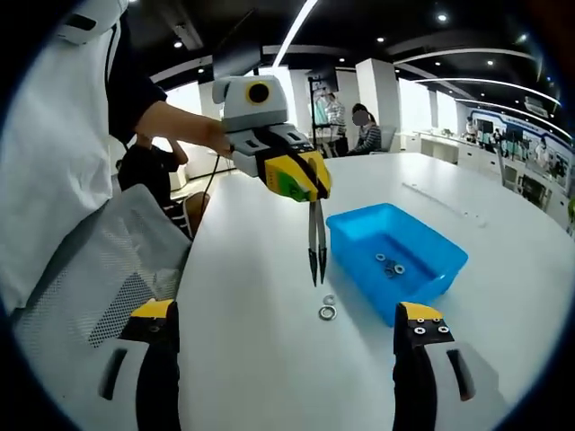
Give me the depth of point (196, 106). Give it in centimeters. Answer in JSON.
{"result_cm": 344.0}

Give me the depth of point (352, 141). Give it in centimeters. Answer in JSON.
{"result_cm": 353.9}

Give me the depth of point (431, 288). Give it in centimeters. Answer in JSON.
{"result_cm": 12.7}

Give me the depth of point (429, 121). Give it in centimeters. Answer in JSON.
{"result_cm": 377.2}

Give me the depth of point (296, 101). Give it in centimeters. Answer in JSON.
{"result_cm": 376.7}

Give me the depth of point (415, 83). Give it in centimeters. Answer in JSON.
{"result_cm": 334.5}

